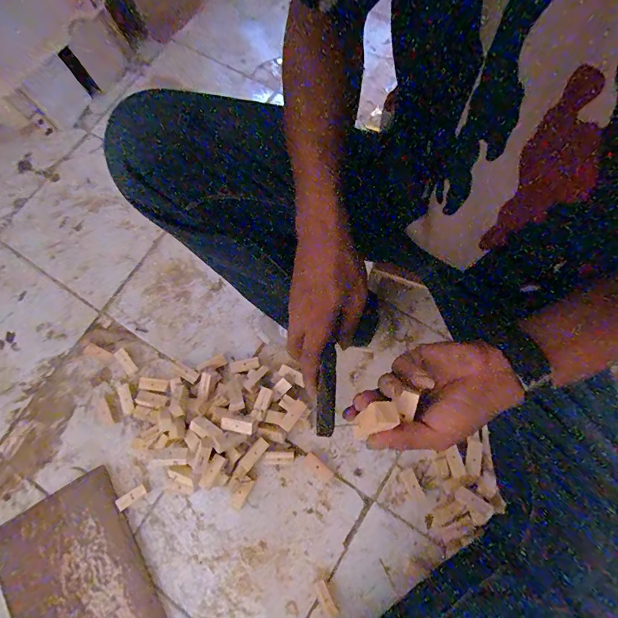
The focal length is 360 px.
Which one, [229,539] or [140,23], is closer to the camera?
[229,539]

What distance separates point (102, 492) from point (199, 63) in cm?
92.2

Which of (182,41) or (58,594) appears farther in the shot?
(182,41)

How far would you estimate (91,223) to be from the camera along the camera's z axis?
75.3cm

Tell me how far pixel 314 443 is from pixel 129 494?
0.318 m

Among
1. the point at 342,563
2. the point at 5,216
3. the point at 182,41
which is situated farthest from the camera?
the point at 182,41

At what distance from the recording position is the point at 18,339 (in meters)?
0.683

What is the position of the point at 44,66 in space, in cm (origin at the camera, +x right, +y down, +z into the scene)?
(-51.2, -46.8, 72.1)

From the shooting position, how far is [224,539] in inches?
22.12

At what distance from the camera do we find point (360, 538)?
1.812 ft

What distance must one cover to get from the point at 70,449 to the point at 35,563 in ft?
0.557

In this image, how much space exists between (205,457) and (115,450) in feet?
0.643

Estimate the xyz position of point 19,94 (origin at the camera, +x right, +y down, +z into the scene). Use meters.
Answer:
(-0.568, -0.419, 0.730)

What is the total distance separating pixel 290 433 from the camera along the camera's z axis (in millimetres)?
588

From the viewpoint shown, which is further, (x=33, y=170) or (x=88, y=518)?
(x=33, y=170)

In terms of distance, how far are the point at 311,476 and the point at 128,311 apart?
1.492ft

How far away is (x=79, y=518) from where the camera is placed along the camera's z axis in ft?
1.885

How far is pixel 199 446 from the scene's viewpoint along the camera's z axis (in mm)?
554

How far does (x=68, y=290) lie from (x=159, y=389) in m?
0.285

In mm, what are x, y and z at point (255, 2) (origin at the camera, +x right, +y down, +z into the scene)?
(-134, -768, 928)

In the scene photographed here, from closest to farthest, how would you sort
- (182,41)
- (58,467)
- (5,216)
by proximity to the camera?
(58,467), (5,216), (182,41)

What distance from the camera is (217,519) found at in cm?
57.3

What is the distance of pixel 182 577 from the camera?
21.63 inches
